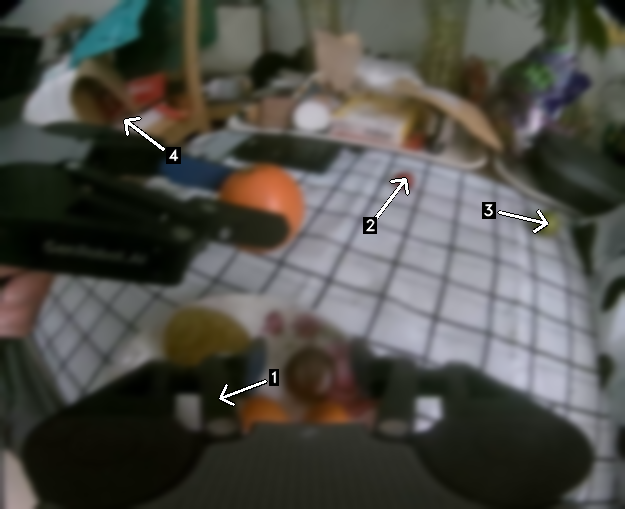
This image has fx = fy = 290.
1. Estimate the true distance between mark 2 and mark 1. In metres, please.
0.302
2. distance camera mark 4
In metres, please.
0.619
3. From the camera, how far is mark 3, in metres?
0.239
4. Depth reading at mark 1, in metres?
0.069
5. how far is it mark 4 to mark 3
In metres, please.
0.942
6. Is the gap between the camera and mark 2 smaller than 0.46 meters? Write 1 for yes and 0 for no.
1
